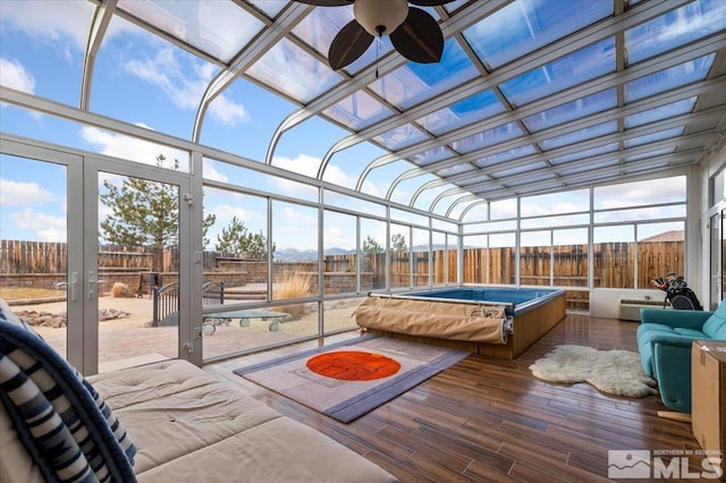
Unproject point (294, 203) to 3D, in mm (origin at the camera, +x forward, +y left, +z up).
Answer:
(5414, 1102, 610)

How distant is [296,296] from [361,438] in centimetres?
325

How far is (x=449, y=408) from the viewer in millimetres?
2801

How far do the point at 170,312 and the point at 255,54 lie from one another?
2.96 meters

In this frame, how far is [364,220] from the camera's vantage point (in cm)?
682

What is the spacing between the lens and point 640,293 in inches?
286

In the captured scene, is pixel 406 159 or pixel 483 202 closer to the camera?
pixel 406 159

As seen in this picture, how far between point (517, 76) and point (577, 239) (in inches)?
242

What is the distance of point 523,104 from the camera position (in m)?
4.49

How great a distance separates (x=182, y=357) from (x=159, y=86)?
304cm

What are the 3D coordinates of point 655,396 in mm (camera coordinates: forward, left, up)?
(3020, -2617, -1387)

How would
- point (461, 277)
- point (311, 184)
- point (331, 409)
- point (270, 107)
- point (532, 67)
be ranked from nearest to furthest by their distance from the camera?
1. point (331, 409)
2. point (532, 67)
3. point (270, 107)
4. point (311, 184)
5. point (461, 277)

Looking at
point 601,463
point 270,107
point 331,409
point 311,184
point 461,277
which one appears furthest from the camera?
point 461,277

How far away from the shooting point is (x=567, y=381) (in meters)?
3.35

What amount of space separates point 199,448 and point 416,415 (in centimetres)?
180

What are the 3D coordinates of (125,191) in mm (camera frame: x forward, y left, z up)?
(3623, 2554, 543)

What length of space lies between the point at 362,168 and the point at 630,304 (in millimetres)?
6228

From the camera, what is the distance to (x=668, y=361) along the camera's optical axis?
2.60 metres

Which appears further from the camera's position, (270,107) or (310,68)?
(270,107)

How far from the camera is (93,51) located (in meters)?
3.05

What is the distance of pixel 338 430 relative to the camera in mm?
2465

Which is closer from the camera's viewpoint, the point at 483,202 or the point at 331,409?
the point at 331,409

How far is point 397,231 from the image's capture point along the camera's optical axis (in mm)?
7816
